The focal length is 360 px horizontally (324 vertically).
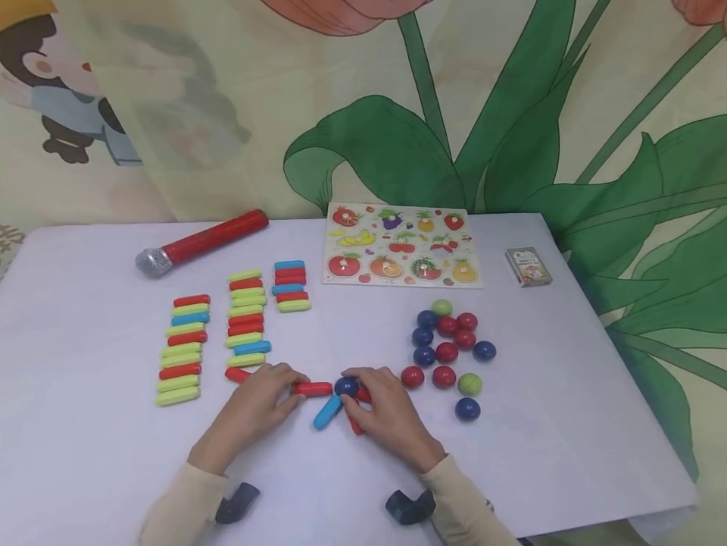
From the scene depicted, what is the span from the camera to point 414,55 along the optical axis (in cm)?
48.6

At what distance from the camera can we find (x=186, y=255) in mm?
615

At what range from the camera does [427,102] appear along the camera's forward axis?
0.555 metres

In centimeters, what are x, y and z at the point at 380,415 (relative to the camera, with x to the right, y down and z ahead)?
(2.2, 19.6, 44.1)

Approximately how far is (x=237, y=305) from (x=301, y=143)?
313 mm

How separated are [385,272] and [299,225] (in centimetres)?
19.8

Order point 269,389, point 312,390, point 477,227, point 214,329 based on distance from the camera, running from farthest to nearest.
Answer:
point 477,227 > point 214,329 > point 312,390 > point 269,389

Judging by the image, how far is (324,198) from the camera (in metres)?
0.725

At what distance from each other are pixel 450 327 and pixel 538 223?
374mm

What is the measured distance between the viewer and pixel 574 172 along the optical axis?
67.7 cm

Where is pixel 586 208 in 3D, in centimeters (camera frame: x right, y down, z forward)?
(44.1, -14.3, 69.1)

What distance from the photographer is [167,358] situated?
522mm

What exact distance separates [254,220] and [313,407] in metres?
0.391

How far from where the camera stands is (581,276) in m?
0.704

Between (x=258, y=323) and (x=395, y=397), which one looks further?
(x=258, y=323)

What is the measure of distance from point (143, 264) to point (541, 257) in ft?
2.338

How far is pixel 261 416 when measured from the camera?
0.417 m

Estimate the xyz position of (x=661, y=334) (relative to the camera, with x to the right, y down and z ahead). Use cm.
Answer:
(47.3, 10.8, 55.0)

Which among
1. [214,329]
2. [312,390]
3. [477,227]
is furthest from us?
[477,227]

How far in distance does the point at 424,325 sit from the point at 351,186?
36.3 cm

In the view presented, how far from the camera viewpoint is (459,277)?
0.656 metres

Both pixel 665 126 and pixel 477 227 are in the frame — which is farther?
pixel 477 227
